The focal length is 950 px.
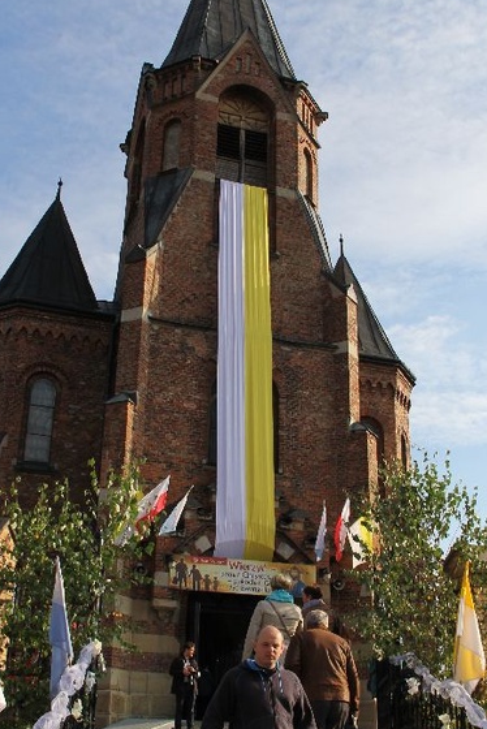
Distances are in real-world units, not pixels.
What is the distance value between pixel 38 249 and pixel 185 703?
14.5m

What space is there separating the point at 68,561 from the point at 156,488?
233 inches

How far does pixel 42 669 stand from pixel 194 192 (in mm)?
14646

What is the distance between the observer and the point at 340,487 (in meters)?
20.2

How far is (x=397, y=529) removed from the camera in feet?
42.4

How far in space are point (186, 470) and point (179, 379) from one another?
2.04 meters

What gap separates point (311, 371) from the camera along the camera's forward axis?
70.0 ft

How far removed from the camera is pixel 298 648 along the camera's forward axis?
336 inches

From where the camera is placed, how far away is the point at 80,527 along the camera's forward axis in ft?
37.7

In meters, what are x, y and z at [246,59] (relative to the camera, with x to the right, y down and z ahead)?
(0.08, -8.03, 25.30)

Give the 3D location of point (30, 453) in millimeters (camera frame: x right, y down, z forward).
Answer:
(-4768, 1998, 21316)

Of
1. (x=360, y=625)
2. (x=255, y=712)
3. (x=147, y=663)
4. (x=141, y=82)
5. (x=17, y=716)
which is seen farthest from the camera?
(x=141, y=82)

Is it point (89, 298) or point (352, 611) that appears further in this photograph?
point (89, 298)

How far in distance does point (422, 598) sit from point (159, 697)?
7379 millimetres

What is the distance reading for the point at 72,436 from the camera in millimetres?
21624

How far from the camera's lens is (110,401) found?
62.8ft

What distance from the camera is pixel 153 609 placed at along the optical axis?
1799 cm

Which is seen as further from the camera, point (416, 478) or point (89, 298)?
point (89, 298)

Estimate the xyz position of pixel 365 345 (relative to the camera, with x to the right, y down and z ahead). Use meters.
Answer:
(3.37, -0.52, 26.45)

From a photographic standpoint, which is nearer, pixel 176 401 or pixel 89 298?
pixel 176 401

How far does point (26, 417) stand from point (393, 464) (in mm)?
9304

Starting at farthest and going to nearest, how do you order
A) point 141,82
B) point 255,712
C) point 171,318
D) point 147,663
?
point 141,82
point 171,318
point 147,663
point 255,712

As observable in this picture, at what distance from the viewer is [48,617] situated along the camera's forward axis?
10090 mm
